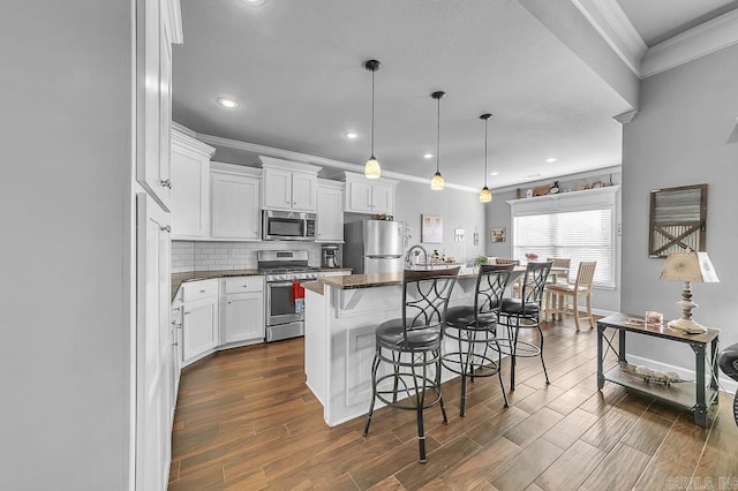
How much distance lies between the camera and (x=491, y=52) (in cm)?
217

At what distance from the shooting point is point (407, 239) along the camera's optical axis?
592cm

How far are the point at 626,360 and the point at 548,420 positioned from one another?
1641mm

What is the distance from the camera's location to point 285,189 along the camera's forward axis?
160 inches

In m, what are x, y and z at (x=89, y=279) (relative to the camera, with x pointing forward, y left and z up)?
(0.58, 0.56, -0.07)

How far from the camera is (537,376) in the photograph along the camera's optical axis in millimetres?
2732

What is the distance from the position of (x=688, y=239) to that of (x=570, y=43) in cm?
203

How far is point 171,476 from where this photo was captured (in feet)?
5.12

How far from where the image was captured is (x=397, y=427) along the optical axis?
1982mm

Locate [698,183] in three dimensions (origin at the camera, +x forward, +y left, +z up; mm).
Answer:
(2539, -2884, 540)

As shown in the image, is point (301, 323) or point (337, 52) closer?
point (337, 52)

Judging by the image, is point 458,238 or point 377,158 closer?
point 377,158

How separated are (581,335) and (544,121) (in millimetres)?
2891

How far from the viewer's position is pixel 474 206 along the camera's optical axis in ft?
23.3

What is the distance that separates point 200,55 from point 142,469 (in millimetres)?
2624

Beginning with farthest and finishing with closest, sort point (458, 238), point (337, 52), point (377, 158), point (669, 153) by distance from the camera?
point (458, 238)
point (377, 158)
point (669, 153)
point (337, 52)

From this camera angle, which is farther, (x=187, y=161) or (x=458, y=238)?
(x=458, y=238)

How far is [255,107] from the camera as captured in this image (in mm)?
3072

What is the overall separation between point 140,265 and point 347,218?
4.42 meters

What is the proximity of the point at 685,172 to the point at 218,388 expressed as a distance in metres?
4.55

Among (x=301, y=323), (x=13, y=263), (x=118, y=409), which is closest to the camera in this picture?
(x=13, y=263)

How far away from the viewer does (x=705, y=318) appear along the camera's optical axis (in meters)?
2.52

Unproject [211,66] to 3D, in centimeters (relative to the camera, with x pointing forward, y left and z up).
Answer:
(237, 129, 147)
